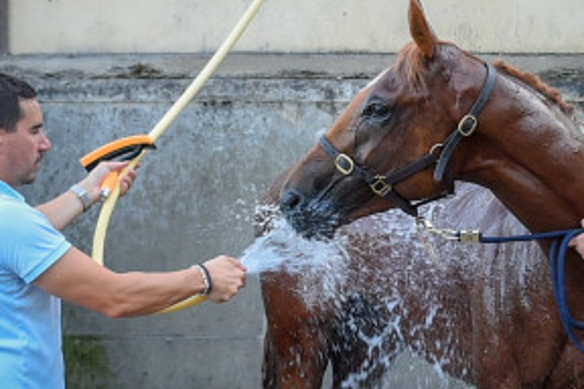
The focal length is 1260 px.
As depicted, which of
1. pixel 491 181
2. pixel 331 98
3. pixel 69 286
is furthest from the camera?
pixel 331 98

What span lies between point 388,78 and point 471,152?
32 cm

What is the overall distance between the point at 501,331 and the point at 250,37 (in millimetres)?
2758

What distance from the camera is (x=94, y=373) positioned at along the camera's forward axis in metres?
5.87

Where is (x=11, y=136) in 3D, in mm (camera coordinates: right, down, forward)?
(-673, -139, 3093)

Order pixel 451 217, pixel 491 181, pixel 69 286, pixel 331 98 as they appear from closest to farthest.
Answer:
pixel 69 286, pixel 491 181, pixel 451 217, pixel 331 98

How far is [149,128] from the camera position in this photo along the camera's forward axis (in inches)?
229

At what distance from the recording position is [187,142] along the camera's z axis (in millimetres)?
5842

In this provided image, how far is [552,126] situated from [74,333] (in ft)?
9.86

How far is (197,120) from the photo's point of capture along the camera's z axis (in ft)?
19.1

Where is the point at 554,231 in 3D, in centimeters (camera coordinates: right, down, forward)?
(76, 11, 358)

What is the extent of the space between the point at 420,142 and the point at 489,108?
0.72ft

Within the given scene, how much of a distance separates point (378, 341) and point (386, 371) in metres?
0.39

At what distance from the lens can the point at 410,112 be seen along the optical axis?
3.58 m

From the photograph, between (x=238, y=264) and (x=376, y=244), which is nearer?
(x=238, y=264)

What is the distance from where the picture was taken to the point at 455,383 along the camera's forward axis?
5.62 m

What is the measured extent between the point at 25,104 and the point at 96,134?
2.76 m

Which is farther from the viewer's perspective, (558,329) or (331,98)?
(331,98)

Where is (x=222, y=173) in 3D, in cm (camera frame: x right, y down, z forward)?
(-32, -10, 582)

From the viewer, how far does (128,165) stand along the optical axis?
12.0 feet

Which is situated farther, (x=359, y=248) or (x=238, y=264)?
(x=359, y=248)

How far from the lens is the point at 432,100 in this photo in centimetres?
356

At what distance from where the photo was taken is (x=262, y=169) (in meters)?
5.76
